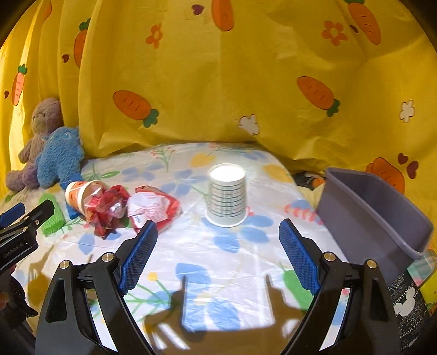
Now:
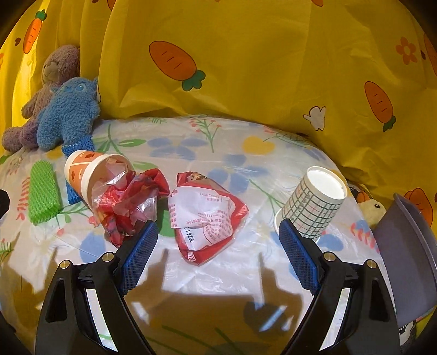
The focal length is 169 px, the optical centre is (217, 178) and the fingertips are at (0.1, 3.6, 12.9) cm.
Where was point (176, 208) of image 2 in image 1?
[130, 205]
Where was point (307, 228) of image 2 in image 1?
[220, 208]
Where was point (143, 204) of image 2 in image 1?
[113, 206]
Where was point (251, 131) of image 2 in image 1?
[198, 150]
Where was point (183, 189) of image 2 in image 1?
[135, 194]
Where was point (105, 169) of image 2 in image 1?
[90, 189]
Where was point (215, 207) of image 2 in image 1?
[152, 202]
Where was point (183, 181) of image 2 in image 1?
[136, 191]
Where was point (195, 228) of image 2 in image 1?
[140, 215]
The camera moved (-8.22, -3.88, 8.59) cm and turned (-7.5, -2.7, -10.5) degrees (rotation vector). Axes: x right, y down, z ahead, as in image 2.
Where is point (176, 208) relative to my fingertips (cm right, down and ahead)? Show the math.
Same point in image 1: (130, 205)
Lens distortion: large, but it mostly cancels out here
Without the rotation = (130, 205) rotated by (7.5, 2.7, 10.5) degrees = (139, 167)
Parallax in y = 167 − 208 = -41 px
Pixels from centre = 167 − 178 = -11 px
Depth = (focal length × move down − pixels from centre × move ahead) / parallax = (169 × (-3.88) − (-11) × 8.59) / (-41) = (-655.72 − (-94.49)) / (-41) = -561.23 / (-41) = 13.7 cm
Right of the camera = (x − centre x) × depth / focal length = (176 − 217) × 13.7 / 169 = -3.3 cm
Down from the camera = (y − centre y) × depth / focal length = (208 − 178) × 13.7 / 169 = 2.4 cm
From the fingertips = (right, down, depth) − fingertips = (-3.3, 2.4, 13.7) − (0.1, 3.6, 12.9) = (-3.4, -1.2, 0.8) cm
Between the fingers? maybe
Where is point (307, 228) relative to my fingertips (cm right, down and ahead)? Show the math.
Same point in image 1: (220, 208)
Lens distortion: too large to triangulate
Depth ≈ 15.2 cm
Right of the camera ≈ 9.4 cm
Down from the camera ≈ 5.2 cm
From the fingertips = (right, down, depth) − fingertips = (9.4, 5.2, 15.2) − (0.1, 3.6, 12.9) = (9.3, 1.6, 2.3) cm
Between the fingers? no
